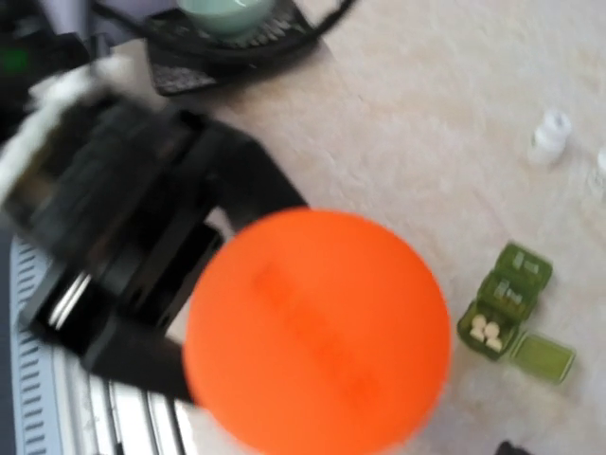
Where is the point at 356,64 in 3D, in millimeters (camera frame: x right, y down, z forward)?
(66, -186, 535)

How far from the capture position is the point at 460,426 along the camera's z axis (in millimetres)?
310

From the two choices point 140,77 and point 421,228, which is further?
point 140,77

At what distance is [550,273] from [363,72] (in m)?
0.303

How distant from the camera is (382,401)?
7.5 centimetres

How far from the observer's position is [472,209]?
409 mm

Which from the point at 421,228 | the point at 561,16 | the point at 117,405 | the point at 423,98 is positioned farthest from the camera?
the point at 561,16

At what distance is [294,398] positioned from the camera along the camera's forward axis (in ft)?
0.251

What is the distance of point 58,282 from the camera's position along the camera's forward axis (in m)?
0.149

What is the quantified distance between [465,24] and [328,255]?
0.583m

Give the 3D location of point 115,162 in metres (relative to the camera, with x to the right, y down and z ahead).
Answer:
(-0.030, -0.011, 0.077)

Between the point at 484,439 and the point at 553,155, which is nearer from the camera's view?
the point at 484,439

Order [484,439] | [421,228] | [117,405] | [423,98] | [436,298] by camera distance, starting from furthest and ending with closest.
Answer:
[423,98]
[421,228]
[117,405]
[484,439]
[436,298]

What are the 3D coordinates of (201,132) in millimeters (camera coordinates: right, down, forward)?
(-34, -34, 167)

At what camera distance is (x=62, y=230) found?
7.5 cm

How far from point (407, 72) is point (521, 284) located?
0.939 ft

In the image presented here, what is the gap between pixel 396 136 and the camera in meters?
0.465

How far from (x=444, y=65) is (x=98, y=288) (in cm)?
48.2

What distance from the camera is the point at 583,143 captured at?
1.436 feet

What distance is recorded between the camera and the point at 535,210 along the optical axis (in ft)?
1.315

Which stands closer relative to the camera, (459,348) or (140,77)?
(459,348)

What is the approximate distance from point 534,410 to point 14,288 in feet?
1.468

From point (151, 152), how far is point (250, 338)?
37mm
